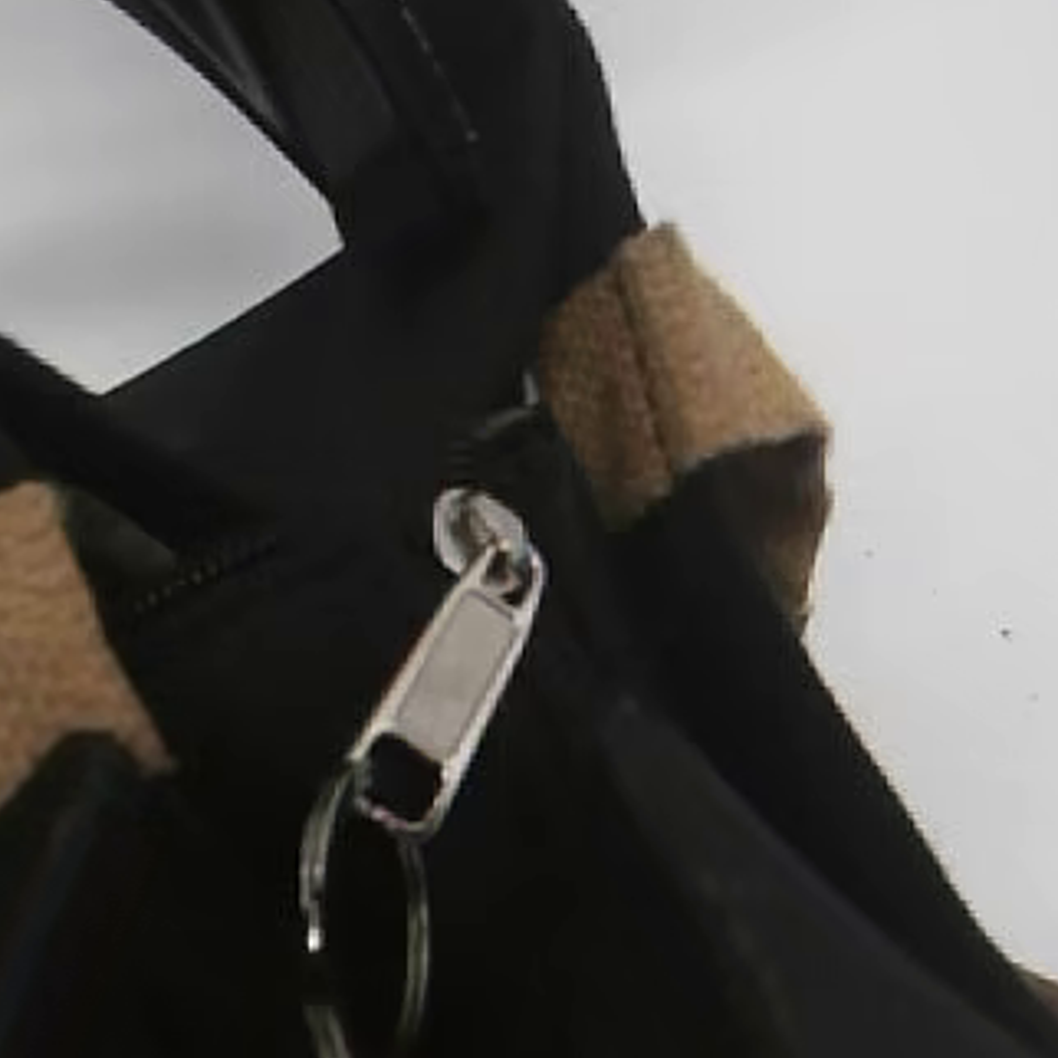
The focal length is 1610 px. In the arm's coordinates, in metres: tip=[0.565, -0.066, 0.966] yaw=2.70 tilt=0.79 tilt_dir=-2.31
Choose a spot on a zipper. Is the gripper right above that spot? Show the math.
Zipper: at (448, 665)
Spot straight below the gripper: (351, 872)
Gap right in the image ≈ 0.008 m
Gap up in the image ≈ 0.017 m
Image right, in the arm's axes = (cos(yaw), sin(yaw)) = (cos(2.70), sin(2.70)) = (-0.904, 0.427)
Image up, in the arm's axes = (-sin(yaw), cos(yaw)) = (-0.427, -0.904)
Move = gap right × image right + gap up × image up = 0.008 × (-0.904, 0.427) + 0.017 × (-0.427, -0.904) = (-0.014, -0.012) m
Target = tip + move = (0.565, -0.066) + (-0.014, -0.012) = (0.551, -0.078) m
Length of the move = √((-0.014)² + (-0.012)²) = 0.018 m
Lined up (within 0.02 m)? 0.018 < 0.02, so yes
